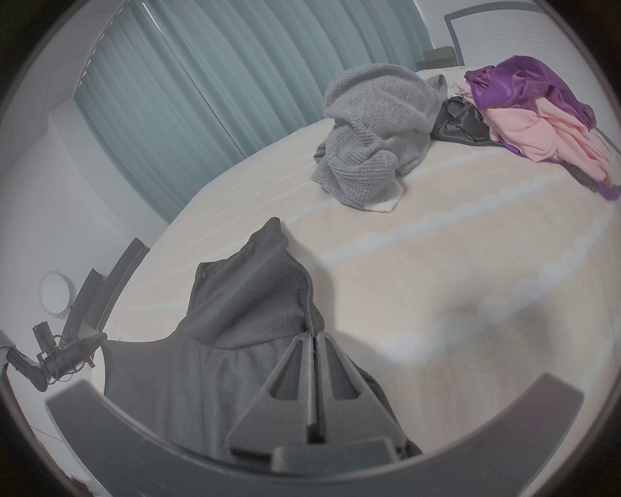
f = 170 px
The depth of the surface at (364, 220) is 14.3 centimetres.
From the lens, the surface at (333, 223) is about 15.8 centimetres away.
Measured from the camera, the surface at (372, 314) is 9.1 centimetres away.
